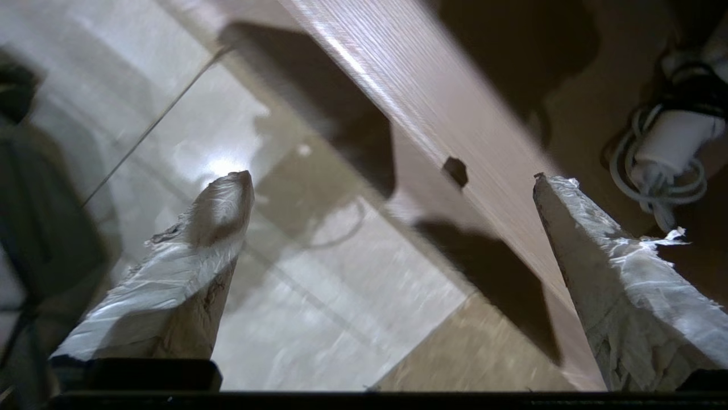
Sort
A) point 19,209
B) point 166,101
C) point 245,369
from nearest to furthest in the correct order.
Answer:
1. point 19,209
2. point 166,101
3. point 245,369

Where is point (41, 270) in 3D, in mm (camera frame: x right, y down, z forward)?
(-308, 61, 346)

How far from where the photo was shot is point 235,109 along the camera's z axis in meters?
0.52

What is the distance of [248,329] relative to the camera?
61.7cm

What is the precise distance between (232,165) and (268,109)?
97 mm

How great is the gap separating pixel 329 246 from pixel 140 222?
0.28 meters

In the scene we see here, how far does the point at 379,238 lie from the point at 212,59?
35.4 centimetres

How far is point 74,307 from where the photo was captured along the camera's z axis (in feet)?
1.34

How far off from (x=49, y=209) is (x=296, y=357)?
16.82 inches

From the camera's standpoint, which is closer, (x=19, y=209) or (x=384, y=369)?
(x=19, y=209)

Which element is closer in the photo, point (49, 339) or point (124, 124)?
point (49, 339)

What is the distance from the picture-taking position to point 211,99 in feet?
1.66

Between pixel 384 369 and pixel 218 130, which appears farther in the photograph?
pixel 384 369

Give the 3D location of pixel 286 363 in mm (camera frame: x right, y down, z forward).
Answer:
(-140, 274, 641)

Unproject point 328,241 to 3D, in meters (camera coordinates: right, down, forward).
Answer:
(-0.060, 0.057, 0.586)

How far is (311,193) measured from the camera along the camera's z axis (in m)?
0.56

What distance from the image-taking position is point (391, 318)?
2.083 ft

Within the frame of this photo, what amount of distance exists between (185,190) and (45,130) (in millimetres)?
192

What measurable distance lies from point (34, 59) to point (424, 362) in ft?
2.34

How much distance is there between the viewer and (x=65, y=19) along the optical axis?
458 millimetres

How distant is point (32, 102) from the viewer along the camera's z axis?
48.0cm

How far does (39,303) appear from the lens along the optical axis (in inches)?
13.69

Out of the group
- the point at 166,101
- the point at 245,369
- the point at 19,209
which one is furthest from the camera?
the point at 245,369
